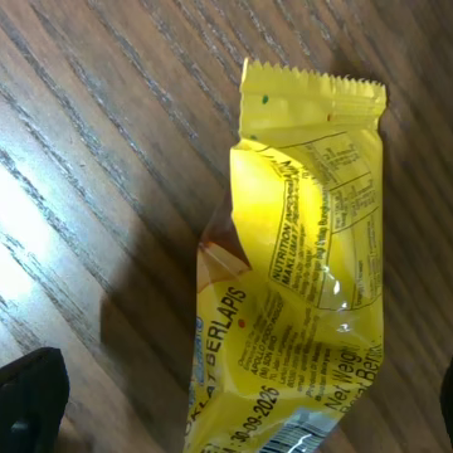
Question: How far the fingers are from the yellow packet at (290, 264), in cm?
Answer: 2.9 cm

